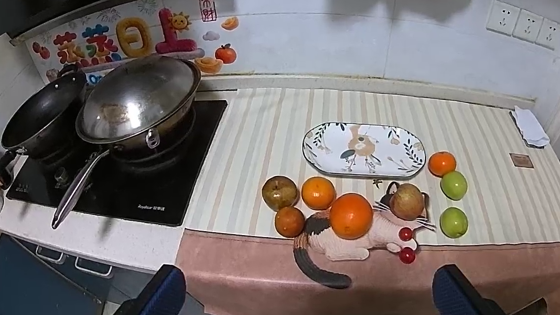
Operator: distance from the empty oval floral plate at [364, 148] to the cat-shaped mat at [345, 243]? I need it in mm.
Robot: About 244 millimeters.
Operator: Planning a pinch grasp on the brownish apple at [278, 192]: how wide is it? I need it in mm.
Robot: 66 millimeters wide.
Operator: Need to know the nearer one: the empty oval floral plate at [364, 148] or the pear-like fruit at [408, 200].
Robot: Closer: the pear-like fruit
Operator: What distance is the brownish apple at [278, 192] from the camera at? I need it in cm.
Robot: The camera is 55.4 centimeters from the brownish apple at [278, 192].
